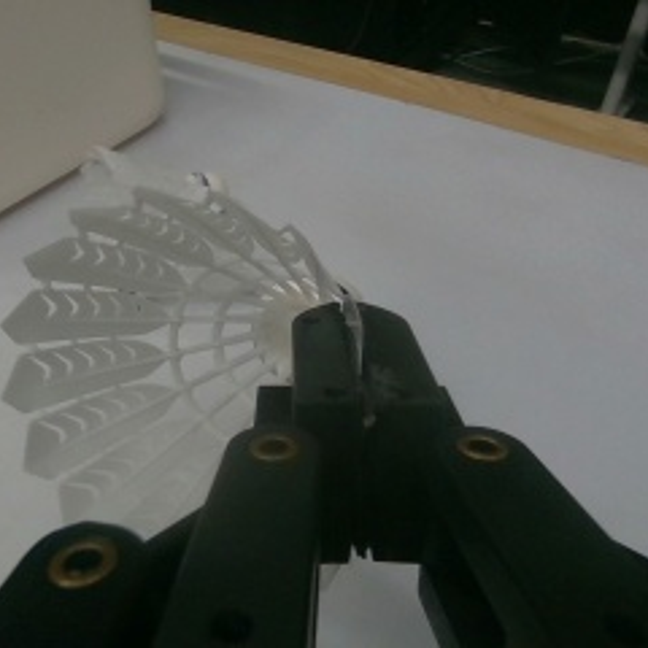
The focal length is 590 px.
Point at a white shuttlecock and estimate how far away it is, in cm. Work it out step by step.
Location: (152, 319)
Endpoints: (36, 473), (241, 209)
Span in the image = √((241 − 36)² + (473 − 209)²) = 334 px
Physical span ≈ 9.0 cm
Depth = focal length × physical span ÷ span in the image = 590 × 9.0 ÷ 334 = 15.9 cm
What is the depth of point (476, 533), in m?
0.06
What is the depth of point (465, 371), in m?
0.27
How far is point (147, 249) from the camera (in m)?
0.16
